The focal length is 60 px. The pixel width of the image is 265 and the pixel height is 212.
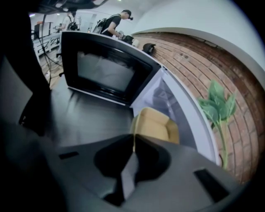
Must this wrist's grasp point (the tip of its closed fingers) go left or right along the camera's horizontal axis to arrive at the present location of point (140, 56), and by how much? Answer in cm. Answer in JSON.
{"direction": "right", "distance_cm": 2.6}

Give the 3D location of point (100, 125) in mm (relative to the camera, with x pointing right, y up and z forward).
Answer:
(-130, -81, 219)

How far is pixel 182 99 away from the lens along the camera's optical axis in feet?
0.375

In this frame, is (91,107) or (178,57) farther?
(178,57)

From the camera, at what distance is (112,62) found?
0.168 m

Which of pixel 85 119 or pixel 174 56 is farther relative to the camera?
pixel 174 56

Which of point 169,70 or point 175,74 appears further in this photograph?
point 175,74

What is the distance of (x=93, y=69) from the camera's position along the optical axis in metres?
0.184

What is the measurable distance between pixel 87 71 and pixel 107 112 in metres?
0.186

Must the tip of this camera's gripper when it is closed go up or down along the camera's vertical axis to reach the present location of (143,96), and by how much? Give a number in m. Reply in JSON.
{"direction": "up", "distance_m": 0.089}

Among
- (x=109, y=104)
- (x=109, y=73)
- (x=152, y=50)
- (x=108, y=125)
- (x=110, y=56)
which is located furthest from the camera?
(x=152, y=50)

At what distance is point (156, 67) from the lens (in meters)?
0.168

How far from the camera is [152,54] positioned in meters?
0.805

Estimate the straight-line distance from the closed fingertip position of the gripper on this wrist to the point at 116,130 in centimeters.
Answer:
15.4

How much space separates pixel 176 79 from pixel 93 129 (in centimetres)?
30.9

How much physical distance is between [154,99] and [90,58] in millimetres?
331

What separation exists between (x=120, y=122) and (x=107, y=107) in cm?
9.1

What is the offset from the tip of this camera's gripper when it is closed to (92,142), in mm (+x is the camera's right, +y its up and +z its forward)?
(-138, -77, 70)

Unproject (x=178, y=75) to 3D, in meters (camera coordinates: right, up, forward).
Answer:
(0.389, 0.254, 0.446)

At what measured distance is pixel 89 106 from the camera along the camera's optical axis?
236 mm

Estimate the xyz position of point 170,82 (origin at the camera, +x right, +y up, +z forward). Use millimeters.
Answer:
(100, 61, 149)

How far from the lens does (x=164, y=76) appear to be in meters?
0.168

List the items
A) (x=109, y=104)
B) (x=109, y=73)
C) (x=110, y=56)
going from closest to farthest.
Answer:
(x=110, y=56) → (x=109, y=73) → (x=109, y=104)

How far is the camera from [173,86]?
139 millimetres

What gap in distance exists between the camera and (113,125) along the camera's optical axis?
0.800 ft

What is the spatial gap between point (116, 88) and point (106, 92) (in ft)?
0.172

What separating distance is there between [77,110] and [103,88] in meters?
0.143
